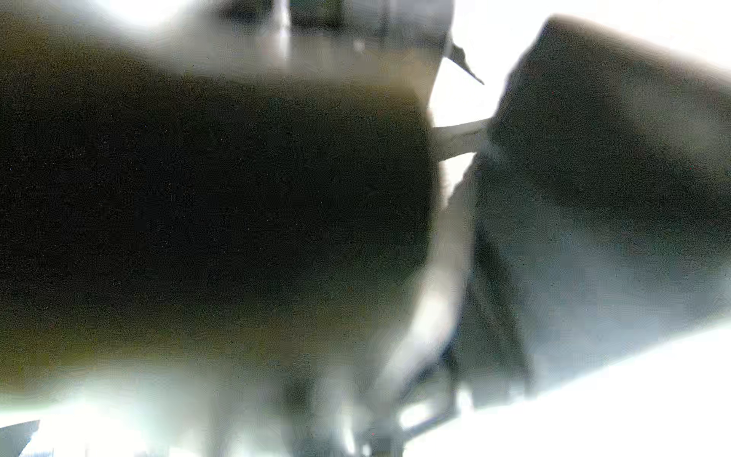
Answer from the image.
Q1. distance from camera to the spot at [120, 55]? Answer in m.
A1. 0.039

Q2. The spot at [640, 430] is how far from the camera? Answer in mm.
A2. 139

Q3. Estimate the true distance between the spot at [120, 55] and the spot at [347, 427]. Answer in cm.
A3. 8.1

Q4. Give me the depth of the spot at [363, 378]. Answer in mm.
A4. 67

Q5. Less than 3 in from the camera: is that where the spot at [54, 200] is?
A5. Yes.

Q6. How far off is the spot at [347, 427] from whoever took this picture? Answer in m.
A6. 0.062

